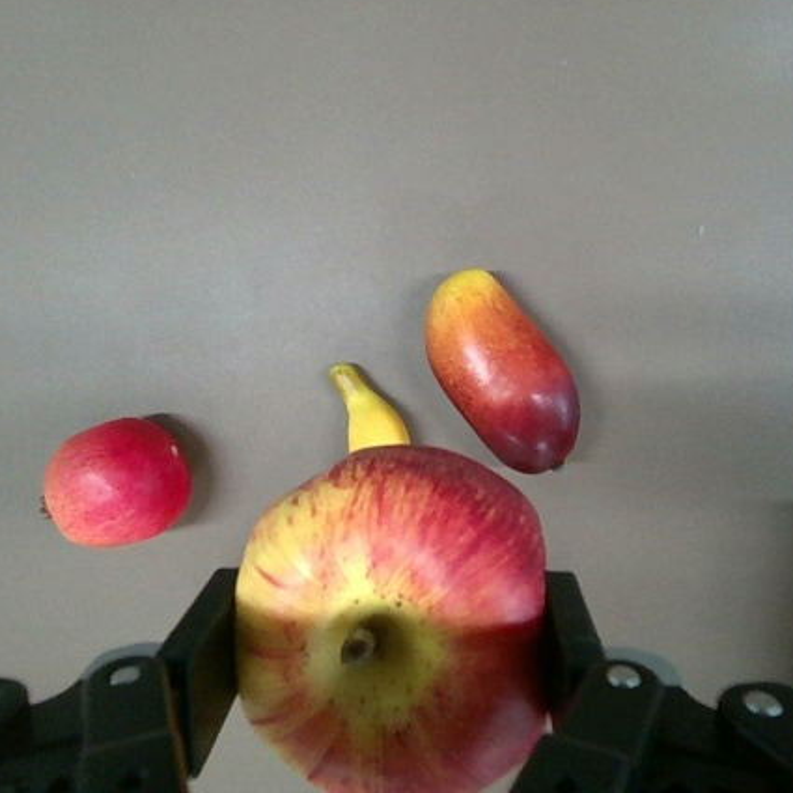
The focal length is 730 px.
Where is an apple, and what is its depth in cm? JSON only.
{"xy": [390, 642], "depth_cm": 13.1}
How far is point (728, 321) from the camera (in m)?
0.429
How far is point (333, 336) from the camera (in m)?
0.450
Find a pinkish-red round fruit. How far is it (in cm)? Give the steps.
Pixel: (118, 480)
Endpoints: (117, 420), (117, 545)
Apparent size = 545 - 420 = 125 px
True size ≈ 7.1 cm
Depth = focal length * true size / apparent size = 730 * 7.1 / 125 = 41.5 cm
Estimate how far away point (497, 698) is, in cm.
13.1
